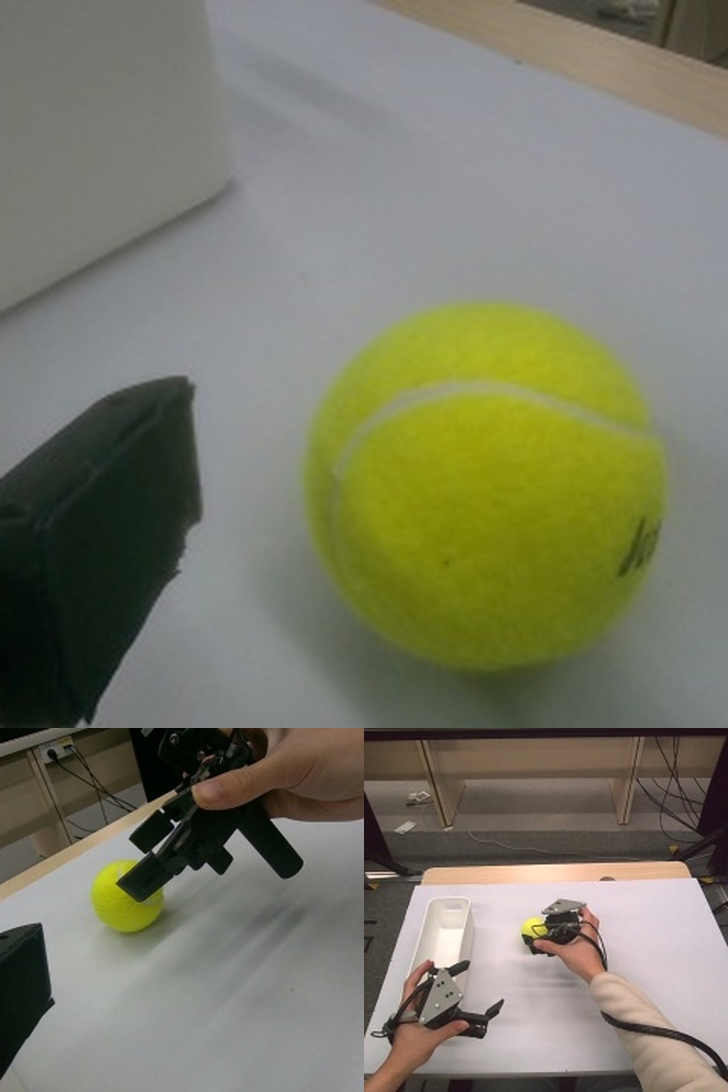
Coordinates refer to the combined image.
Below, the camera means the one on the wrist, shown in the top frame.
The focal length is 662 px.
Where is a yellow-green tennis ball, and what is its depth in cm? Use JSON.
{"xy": [483, 501], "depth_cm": 9.8}
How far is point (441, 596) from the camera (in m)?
0.101
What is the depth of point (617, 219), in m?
0.228
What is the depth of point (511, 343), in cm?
10.7
